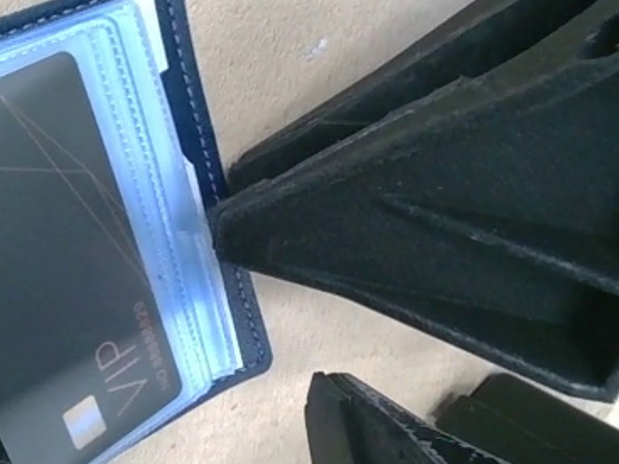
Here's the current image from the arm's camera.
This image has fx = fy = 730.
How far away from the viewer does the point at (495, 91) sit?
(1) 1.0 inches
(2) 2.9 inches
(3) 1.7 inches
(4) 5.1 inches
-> 4
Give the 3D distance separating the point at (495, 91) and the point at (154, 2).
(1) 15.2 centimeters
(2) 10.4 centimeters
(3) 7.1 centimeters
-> 3
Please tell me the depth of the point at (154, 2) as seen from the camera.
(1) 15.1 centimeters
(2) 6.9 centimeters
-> 1
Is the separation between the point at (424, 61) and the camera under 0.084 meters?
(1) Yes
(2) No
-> 2
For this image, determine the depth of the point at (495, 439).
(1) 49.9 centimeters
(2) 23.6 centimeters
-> 2
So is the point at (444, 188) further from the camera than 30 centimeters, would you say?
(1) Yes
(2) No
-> 2
